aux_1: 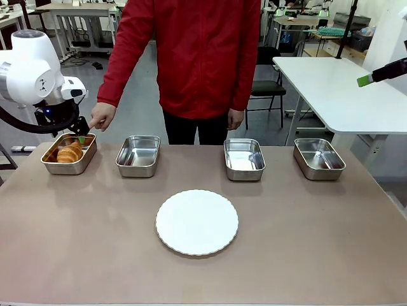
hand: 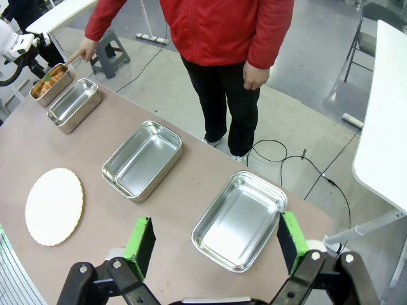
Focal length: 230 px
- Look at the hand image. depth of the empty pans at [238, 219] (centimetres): 47.6
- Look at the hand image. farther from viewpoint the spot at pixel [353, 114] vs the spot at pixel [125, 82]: spot at pixel [125, 82]
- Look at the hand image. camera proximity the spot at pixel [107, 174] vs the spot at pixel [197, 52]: spot at pixel [107, 174]
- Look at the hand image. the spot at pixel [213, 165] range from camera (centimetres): 54.3
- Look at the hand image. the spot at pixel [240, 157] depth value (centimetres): 152.8
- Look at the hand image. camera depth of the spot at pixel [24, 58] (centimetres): 53.1
